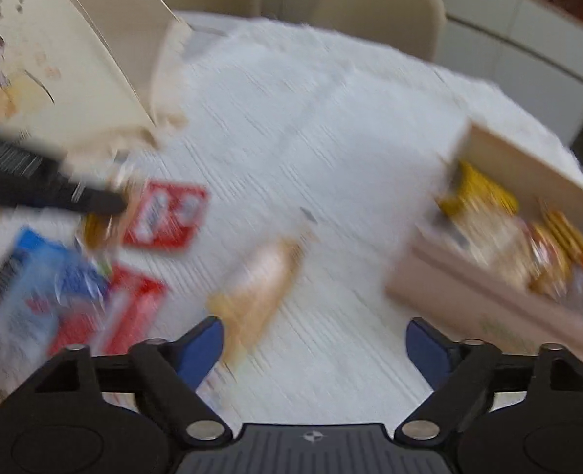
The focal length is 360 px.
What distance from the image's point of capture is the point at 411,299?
0.842 ft

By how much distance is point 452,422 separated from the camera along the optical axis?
0.054 m

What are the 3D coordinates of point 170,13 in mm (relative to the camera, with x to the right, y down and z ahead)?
(-234, -418, 568)

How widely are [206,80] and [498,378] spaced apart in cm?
48.4

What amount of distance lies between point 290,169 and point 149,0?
0.471 meters

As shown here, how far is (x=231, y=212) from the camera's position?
315 mm

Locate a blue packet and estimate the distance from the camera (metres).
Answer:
[10,303], 0.229 metres

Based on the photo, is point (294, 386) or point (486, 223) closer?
point (294, 386)

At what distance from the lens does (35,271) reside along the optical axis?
0.247 m

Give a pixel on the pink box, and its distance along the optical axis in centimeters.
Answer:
[480, 307], 22.3 centimeters

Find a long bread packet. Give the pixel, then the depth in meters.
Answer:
(259, 293), 0.250 meters

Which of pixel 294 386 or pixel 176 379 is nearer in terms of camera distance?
pixel 176 379

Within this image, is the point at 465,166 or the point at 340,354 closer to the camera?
the point at 340,354

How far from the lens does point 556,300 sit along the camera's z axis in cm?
27.1

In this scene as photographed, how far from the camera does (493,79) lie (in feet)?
3.613

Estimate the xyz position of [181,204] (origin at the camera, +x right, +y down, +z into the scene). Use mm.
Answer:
(-98, -29, 314)

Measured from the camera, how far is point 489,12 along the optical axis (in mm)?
943

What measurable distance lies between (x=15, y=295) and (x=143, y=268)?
118 mm

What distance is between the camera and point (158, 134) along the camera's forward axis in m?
0.366

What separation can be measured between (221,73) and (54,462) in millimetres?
515
